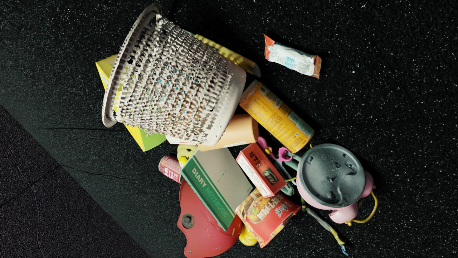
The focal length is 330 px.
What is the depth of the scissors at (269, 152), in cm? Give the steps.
Edges: (258, 137), (296, 184)
True span across the line of sight ≈ 12.6 cm
Span in the image = √((296 - 258)² + (184 - 137)²) = 60 px
Depth = focal length · true span / span in the image = 330 · 12.6 / 60 = 69.3 cm
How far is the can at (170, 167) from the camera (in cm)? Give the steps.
Edges: (158, 164), (183, 178)
True span across the line of sight ≈ 9.2 cm
Span in the image = √((183 - 158)² + (178 - 164)²) = 29 px
Depth = focal length · true span / span in the image = 330 · 9.2 / 29 = 104.7 cm
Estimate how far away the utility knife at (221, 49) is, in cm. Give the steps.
Edges: (186, 31), (260, 72)
True span across the line of sight ≈ 15.8 cm
Span in the image = √((260 - 186)² + (72 - 31)²) = 85 px
Depth = focal length · true span / span in the image = 330 · 15.8 / 85 = 61.3 cm
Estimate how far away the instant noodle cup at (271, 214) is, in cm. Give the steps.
Edges: (259, 246), (299, 205)
True span across the line of sight ≈ 14.0 cm
Span in the image = √((299 - 259)² + (246 - 205)²) = 57 px
Depth = focal length · true span / span in the image = 330 · 14.0 / 57 = 81.1 cm
